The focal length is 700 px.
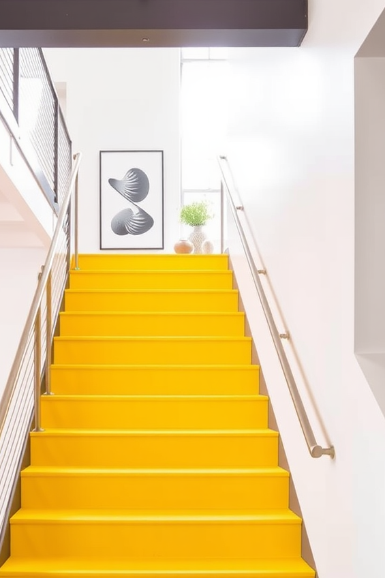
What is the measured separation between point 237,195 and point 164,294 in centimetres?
93

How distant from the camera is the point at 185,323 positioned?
4821mm

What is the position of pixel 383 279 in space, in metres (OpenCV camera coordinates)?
(0.68, -0.03, 2.56)

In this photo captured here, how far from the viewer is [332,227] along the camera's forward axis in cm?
284

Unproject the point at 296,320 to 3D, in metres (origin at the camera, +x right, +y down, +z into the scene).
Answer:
(0.51, 0.16, 3.48)

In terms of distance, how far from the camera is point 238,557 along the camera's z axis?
3170 mm

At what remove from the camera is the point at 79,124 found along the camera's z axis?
8296 millimetres

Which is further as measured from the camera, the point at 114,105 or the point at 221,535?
the point at 114,105

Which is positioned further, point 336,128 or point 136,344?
point 136,344

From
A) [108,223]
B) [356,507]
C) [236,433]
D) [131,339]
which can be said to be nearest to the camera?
[356,507]

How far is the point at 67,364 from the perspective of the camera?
14.5 ft

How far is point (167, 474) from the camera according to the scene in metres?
3.42

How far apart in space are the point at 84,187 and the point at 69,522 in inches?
220

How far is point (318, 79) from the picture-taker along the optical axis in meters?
3.10

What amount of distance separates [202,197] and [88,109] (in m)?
1.66

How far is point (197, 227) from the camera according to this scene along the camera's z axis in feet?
24.8

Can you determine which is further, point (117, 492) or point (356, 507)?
point (117, 492)

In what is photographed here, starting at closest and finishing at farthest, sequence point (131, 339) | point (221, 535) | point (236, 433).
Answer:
point (221, 535) → point (236, 433) → point (131, 339)

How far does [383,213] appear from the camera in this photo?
2.56 meters

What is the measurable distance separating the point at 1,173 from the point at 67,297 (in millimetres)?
1248

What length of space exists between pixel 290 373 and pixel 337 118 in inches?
41.1

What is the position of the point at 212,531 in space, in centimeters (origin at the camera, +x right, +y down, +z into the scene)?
(10, 114, 318)

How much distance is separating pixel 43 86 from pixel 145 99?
2.66m
